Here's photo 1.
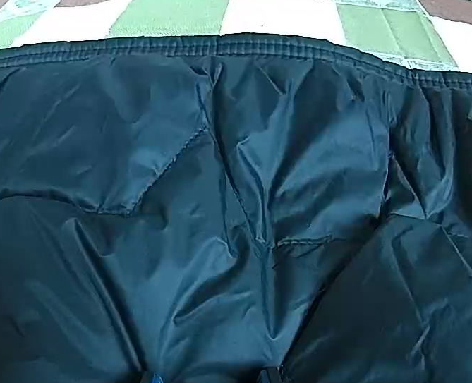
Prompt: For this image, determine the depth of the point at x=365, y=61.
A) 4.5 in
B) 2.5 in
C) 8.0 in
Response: C

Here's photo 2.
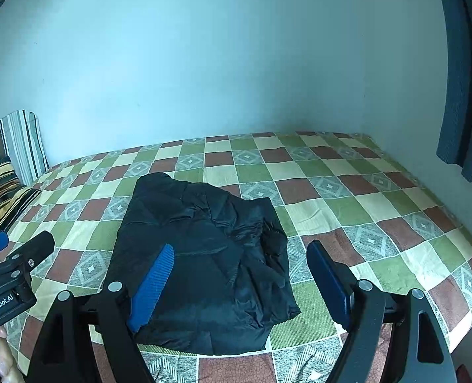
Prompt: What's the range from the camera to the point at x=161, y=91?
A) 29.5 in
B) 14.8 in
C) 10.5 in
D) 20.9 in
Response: A

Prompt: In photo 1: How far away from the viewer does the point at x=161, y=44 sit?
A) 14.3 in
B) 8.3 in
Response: B

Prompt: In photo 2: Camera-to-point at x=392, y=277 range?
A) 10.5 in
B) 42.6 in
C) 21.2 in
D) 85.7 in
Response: A

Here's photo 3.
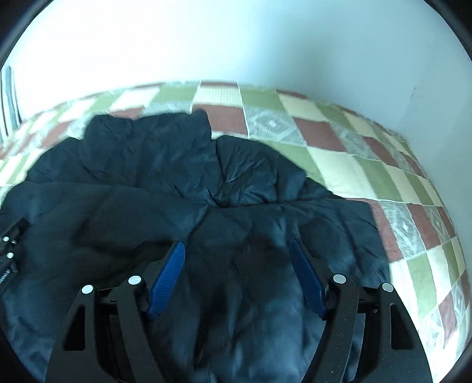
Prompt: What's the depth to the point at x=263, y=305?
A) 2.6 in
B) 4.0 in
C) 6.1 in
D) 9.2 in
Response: B

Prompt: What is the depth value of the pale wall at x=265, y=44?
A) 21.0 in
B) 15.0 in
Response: B

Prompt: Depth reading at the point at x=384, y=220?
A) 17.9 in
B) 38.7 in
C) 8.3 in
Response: C

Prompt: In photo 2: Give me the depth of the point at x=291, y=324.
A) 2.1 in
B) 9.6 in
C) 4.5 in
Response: B

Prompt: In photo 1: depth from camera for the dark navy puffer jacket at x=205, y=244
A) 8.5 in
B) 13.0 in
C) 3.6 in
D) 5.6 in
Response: D

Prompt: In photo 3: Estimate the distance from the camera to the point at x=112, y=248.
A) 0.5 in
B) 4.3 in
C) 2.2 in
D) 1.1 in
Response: B

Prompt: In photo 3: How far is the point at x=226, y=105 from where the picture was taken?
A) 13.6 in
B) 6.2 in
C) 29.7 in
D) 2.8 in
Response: A

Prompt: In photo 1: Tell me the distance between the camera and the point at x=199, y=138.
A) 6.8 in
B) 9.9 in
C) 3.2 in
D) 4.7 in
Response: A

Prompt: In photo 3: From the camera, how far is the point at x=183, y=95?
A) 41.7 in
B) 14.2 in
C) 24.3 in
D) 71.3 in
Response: B

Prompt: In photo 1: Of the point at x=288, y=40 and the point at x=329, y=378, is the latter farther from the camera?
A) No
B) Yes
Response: A

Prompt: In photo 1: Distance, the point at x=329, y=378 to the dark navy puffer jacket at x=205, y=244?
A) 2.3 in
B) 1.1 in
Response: A

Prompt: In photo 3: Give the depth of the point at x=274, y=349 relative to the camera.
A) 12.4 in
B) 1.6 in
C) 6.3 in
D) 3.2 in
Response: D

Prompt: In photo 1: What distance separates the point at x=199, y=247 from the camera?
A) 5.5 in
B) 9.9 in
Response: A

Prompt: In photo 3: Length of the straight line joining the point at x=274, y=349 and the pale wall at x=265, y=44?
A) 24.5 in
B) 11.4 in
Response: A

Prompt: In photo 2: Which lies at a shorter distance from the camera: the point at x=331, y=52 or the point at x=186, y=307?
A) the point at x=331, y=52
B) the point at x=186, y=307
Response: B

